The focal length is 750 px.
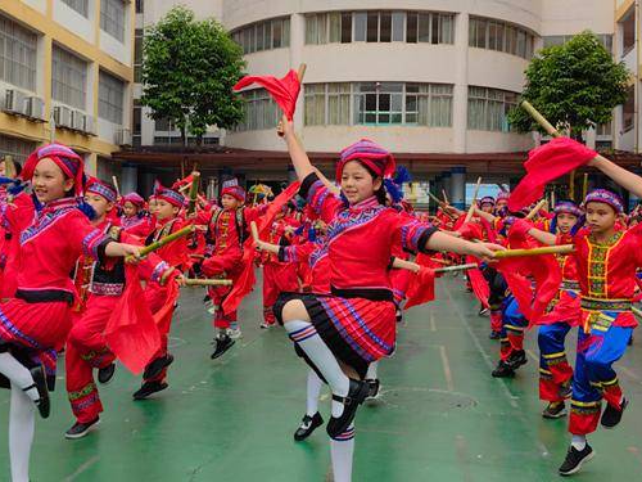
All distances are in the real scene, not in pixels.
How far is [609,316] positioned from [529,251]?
1.69 meters

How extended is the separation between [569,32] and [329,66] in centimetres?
1181

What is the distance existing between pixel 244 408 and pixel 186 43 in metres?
24.9

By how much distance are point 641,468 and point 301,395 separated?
293 cm

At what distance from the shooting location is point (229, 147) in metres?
34.5

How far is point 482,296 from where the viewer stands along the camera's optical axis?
283 inches

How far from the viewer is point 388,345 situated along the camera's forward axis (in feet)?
13.5

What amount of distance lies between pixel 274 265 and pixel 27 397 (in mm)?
6688

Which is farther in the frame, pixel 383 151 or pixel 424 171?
pixel 424 171

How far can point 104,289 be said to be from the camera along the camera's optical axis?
19.4 ft

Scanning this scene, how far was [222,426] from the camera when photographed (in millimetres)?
5813

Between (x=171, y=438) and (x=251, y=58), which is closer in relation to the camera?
(x=171, y=438)

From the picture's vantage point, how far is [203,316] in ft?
39.5

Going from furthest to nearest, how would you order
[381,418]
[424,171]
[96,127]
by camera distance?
1. [424,171]
2. [96,127]
3. [381,418]

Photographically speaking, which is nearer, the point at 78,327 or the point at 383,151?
the point at 383,151

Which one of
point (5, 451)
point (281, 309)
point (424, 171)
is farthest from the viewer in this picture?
point (424, 171)

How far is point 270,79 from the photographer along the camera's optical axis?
5.61m

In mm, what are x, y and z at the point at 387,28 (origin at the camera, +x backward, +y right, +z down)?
(-31274, 2735, -8774)

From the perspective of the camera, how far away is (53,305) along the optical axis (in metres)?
4.31

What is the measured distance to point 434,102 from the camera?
31.8 m

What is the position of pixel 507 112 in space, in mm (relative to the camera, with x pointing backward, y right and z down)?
(-32953, 8111, -5578)

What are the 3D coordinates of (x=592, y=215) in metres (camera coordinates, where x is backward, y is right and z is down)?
(-5.16, 1.84, -0.17)

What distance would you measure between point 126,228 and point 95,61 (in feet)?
70.6
